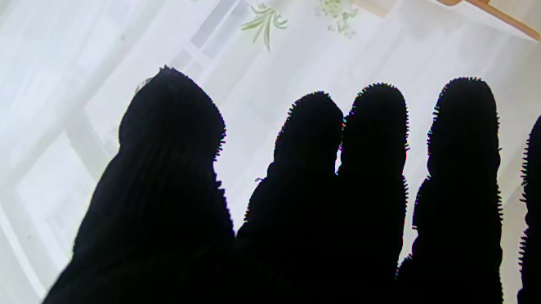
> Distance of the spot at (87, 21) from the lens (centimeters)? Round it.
80 centimeters.
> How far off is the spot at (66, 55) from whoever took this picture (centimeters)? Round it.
81 centimeters.
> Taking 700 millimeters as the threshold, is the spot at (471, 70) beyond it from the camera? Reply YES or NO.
NO.
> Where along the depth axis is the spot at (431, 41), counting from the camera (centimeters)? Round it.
46 centimeters.
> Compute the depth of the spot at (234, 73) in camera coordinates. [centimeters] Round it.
60 centimeters.
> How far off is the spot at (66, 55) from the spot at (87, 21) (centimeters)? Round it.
7 centimeters.
